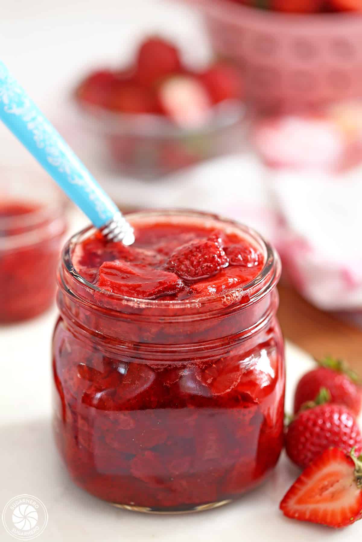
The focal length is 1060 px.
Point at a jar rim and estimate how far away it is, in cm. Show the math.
Position in the image: (204, 301)
Opposite edges: (61, 260), (279, 270)
Span in pixels = sqrt((279 - 61)**2 + (270 - 260)**2) = 218 px
Actual span ~ 7.8 cm
Depth = focal length * actual span / span in pixels = 1060 * 7.8 / 218 = 37.9 cm
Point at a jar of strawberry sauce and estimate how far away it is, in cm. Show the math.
Position in the image: (170, 362)
Opposite edges: (165, 512), (174, 211)
Span in pixels = sqrt((174 - 165)**2 + (512 - 211)**2) = 301 px
Actual span ~ 10.7 cm
Depth = focal length * actual span / span in pixels = 1060 * 10.7 / 301 = 37.7 cm
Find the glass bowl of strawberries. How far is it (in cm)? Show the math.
Position in the image: (161, 111)
Opposite edges: (81, 115), (244, 110)
Span in pixels = sqrt((244 - 81)**2 + (115 - 110)**2) = 163 px
Actual span ~ 9.9 cm
Depth = focal length * actual span / span in pixels = 1060 * 9.9 / 163 = 64.4 cm
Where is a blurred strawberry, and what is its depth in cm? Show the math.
Position in the image: (184, 101)
Opposite edges: (164, 80), (204, 122)
Span in pixels = sqrt((204 - 164)**2 + (122 - 80)**2) = 58 px
Actual span ~ 3.5 cm
Depth = focal length * actual span / span in pixels = 1060 * 3.5 / 58 = 64.0 cm
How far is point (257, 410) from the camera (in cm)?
37.8
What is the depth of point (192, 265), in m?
0.379
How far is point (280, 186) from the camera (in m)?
0.578
